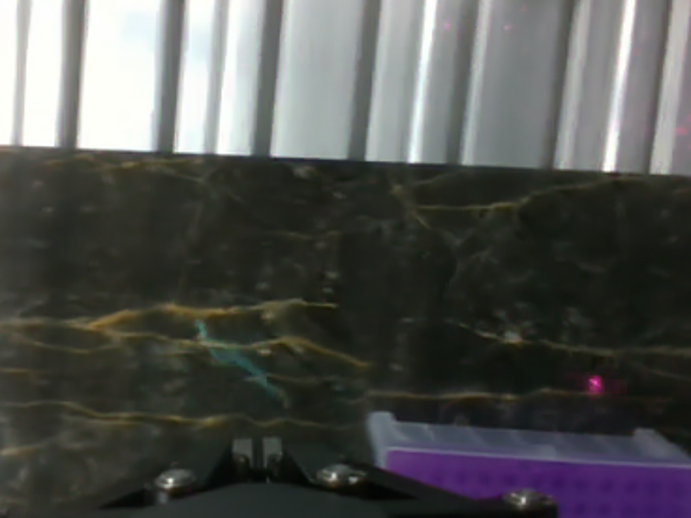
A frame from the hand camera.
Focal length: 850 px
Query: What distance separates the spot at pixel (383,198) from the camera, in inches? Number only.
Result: 13.8
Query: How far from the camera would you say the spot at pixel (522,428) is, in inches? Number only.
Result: 14.5
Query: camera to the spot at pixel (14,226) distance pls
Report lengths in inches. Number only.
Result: 13.3
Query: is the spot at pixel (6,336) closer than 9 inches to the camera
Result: no
